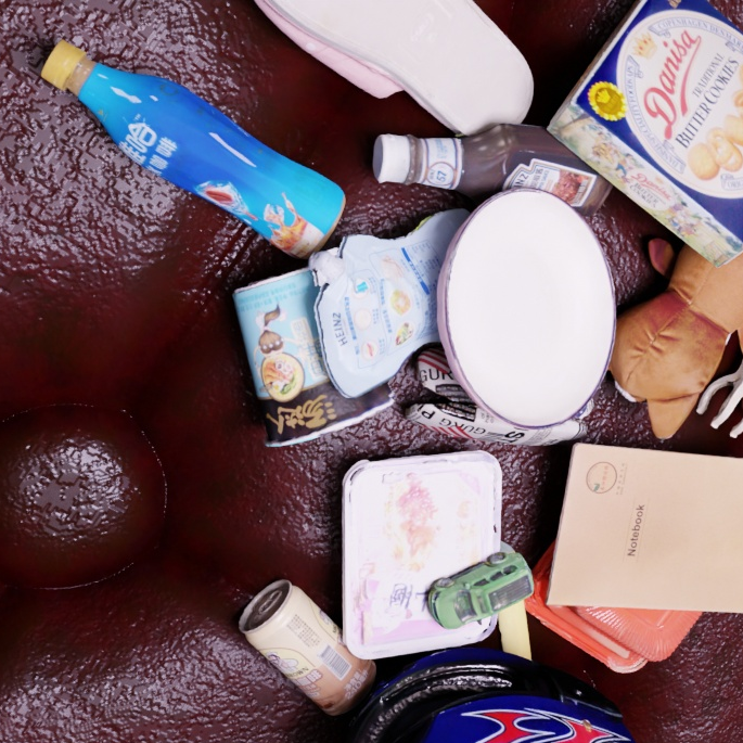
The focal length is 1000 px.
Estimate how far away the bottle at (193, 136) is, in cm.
71.8
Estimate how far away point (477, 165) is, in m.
0.777
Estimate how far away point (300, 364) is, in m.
0.709
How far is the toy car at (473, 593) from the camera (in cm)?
83.4
